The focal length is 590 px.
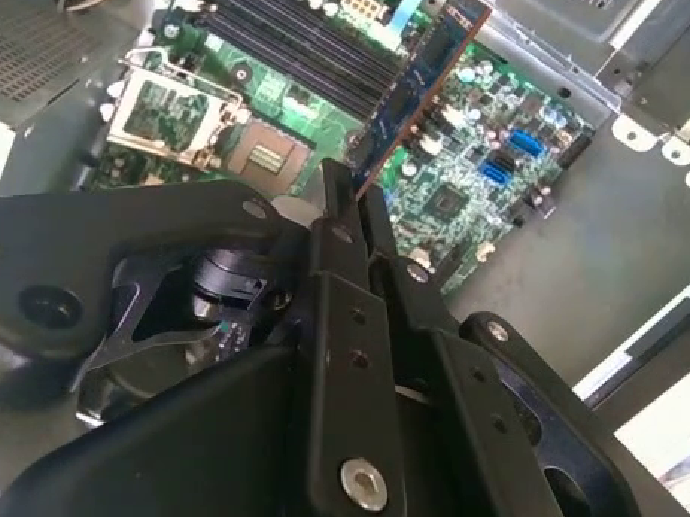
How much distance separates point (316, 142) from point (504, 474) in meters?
0.289

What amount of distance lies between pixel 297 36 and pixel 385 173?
0.098m

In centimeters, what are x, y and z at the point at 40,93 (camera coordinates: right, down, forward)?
(-11.7, -6.3, 21.7)

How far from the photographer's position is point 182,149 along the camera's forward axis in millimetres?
338

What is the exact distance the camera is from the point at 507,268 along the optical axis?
0.373 meters

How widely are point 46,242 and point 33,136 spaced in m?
0.164

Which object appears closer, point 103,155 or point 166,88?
point 166,88

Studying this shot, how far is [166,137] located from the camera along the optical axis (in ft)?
1.116

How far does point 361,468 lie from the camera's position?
6.7cm

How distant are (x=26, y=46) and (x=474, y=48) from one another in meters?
0.222

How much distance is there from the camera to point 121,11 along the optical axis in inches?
12.19

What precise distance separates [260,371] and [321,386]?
1.2 cm

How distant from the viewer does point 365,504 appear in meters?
0.063

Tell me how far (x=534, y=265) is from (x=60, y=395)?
0.317 meters

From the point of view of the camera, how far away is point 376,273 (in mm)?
126

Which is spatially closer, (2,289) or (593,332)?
(2,289)

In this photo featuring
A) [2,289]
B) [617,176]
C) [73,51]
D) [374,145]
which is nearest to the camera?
[2,289]

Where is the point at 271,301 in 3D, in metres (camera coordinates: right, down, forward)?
(-0.014, 0.008, 0.113)

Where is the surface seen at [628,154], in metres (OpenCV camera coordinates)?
(0.153, -0.057, 0.319)

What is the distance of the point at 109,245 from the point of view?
0.083 metres

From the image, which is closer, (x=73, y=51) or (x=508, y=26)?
(x=73, y=51)

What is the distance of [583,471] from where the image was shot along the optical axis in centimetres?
9.5

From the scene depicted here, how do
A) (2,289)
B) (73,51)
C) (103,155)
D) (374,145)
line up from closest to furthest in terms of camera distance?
(2,289)
(374,145)
(73,51)
(103,155)
